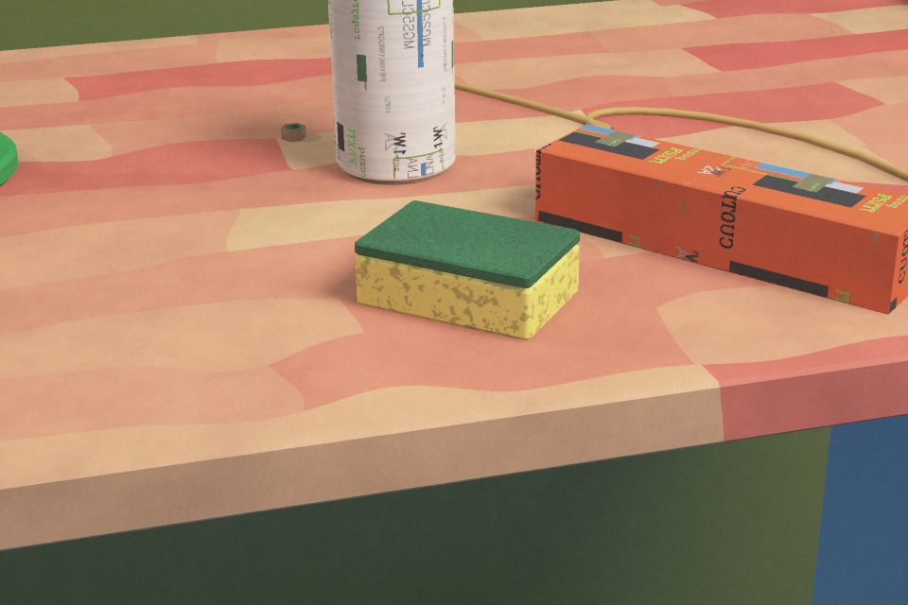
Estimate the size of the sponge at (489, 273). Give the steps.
Actual size ≈ 10.2 cm
Endpoints: (354, 249), (578, 289)
Size in pixels = √((578 - 354)² + (289 - 249)²) = 228 px
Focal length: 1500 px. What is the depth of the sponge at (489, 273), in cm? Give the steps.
Depth = focal length · actual size / size in pixels = 1500 · 10.2 / 228 = 67.1 cm
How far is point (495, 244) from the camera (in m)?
0.658
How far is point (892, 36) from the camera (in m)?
1.047
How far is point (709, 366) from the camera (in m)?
0.620
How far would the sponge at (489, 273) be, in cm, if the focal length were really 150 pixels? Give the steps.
Depth = focal length · actual size / size in pixels = 150 · 10.2 / 228 = 6.7 cm
